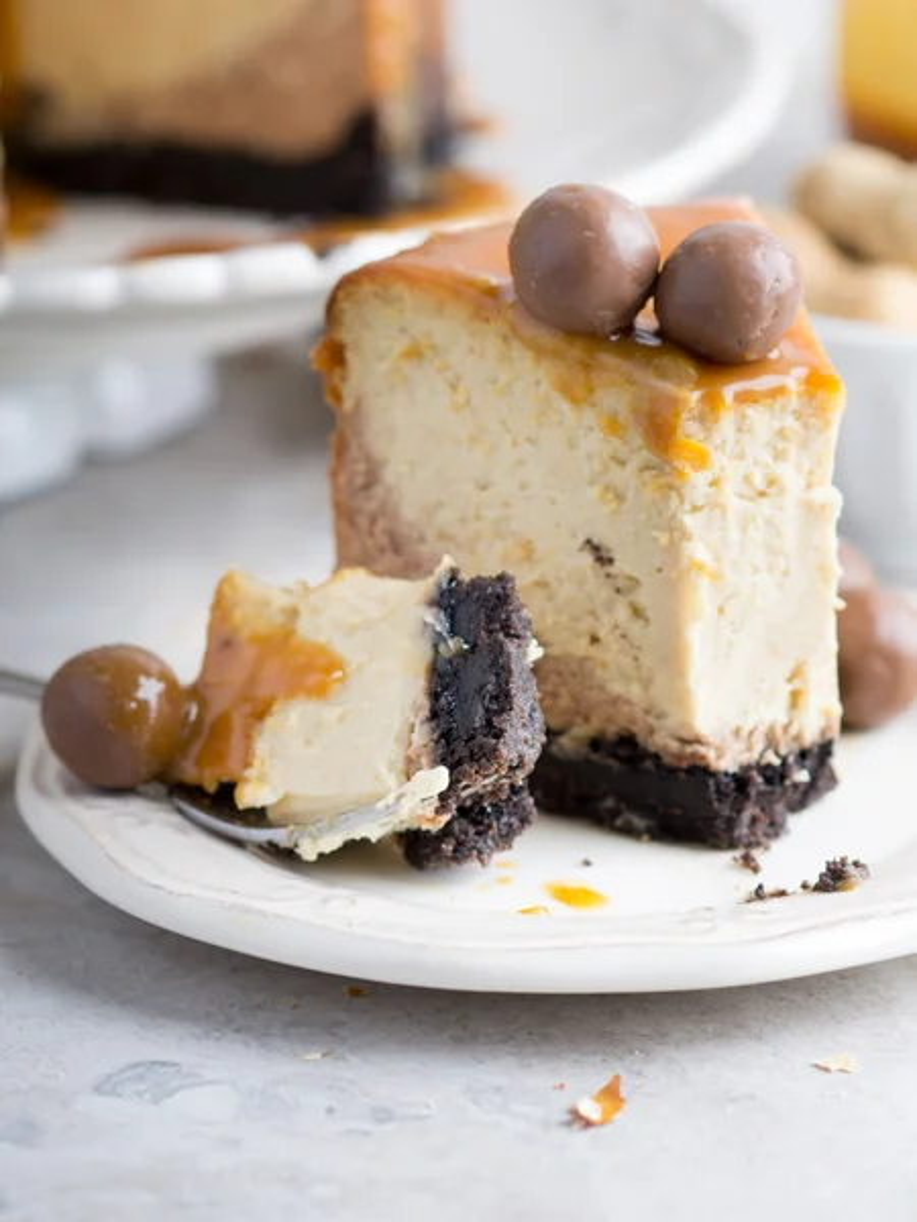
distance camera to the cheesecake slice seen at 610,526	16.4 inches
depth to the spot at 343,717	16.0 inches
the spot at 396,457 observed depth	17.3 inches
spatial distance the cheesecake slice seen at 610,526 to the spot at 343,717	1.7 inches
